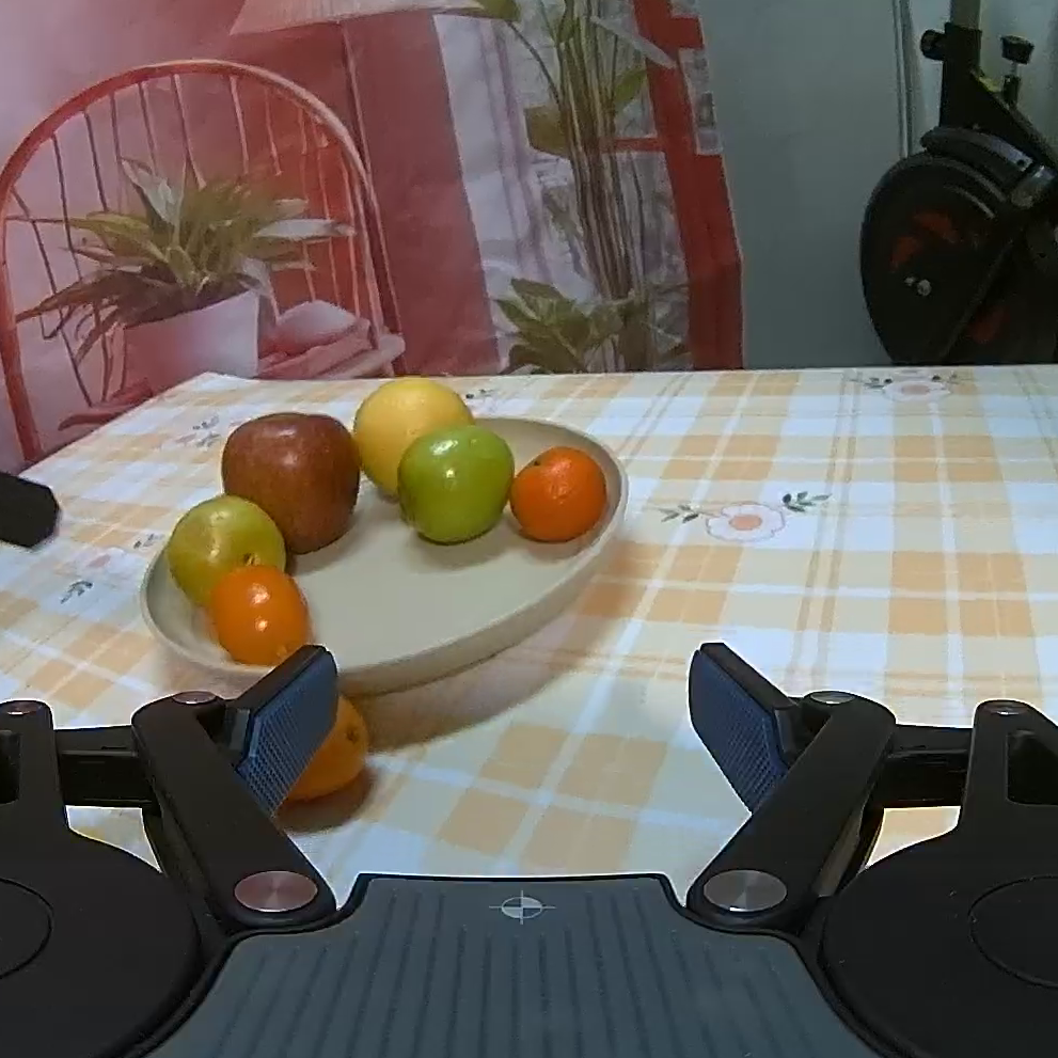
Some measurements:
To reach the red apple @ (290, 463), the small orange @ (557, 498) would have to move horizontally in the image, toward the left.
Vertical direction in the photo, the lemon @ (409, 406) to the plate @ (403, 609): down.
